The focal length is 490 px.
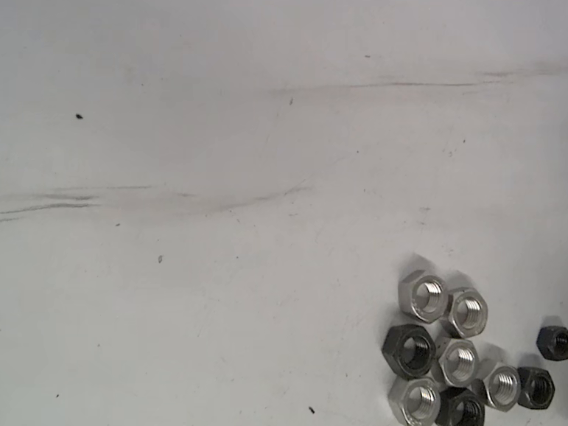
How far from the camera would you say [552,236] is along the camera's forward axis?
30.8cm

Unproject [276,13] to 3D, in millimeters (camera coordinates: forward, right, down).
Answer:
(255, -3, -96)

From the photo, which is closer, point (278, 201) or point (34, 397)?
point (34, 397)

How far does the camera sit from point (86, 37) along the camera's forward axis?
0.221 meters

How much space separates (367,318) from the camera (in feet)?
0.853

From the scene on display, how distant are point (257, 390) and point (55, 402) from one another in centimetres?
8.9

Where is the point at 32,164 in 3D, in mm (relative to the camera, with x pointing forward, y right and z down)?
(209, -107, -19)

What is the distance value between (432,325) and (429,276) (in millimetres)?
28

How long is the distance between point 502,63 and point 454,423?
0.646 ft

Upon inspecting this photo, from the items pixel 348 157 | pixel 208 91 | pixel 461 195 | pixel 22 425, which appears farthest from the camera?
pixel 461 195

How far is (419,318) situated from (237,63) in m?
0.154

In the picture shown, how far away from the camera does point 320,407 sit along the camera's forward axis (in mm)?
247

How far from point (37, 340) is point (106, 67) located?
4.56 inches

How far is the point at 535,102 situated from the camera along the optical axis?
311mm

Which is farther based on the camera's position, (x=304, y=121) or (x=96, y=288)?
(x=304, y=121)

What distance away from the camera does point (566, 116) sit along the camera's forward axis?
319mm

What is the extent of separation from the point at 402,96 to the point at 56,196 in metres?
0.185

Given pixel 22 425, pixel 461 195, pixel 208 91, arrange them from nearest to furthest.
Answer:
pixel 22 425
pixel 208 91
pixel 461 195

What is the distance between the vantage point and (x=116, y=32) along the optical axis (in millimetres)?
226

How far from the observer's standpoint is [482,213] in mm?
291

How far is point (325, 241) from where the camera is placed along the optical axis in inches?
10.03

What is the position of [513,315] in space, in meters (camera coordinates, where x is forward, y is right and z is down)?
(0.293, 0.134, 0.056)

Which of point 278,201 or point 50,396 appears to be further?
point 278,201
